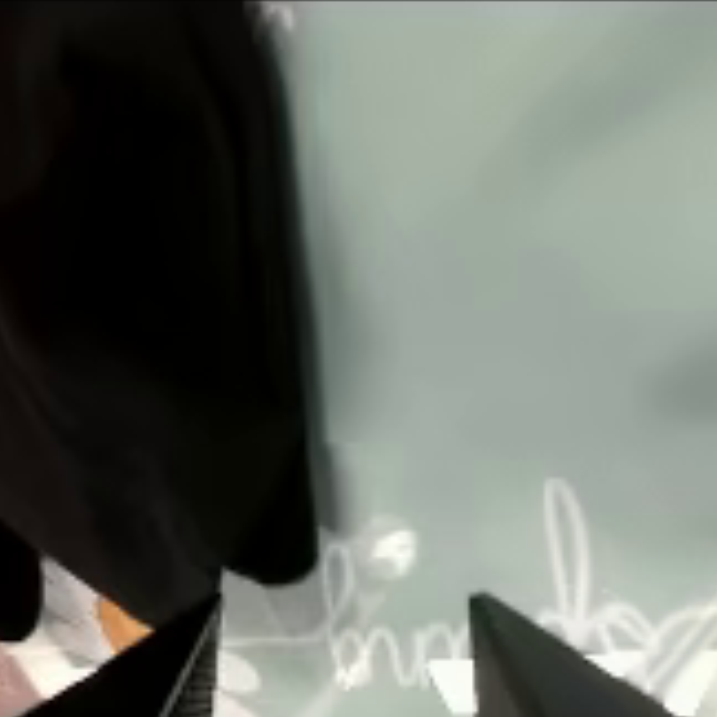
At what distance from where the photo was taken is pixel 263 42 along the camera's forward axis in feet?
0.628

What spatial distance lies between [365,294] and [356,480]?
48mm

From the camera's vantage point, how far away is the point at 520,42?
15.9cm

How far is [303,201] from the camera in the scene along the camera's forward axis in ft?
0.663

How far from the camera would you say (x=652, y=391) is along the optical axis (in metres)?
0.168

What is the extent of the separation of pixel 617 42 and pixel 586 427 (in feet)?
0.213

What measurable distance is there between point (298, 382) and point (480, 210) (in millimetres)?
64

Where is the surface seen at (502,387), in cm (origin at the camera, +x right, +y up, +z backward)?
(2.7, -0.5, -18.9)

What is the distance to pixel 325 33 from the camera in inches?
7.15

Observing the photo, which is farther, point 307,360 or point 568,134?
point 307,360

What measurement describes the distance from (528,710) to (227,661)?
171 millimetres

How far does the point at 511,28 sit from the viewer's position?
0.159 metres

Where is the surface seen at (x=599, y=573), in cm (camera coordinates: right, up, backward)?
(4.6, -4.1, -19.2)

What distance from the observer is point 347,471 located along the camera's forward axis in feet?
0.750

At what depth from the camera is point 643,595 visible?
18.7cm

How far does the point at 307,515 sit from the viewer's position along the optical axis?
237 millimetres

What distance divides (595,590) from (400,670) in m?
0.072

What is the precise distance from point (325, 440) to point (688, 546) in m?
0.085

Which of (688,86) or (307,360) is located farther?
(307,360)

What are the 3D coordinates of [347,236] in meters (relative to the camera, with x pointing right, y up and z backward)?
(-0.002, 0.024, -0.199)
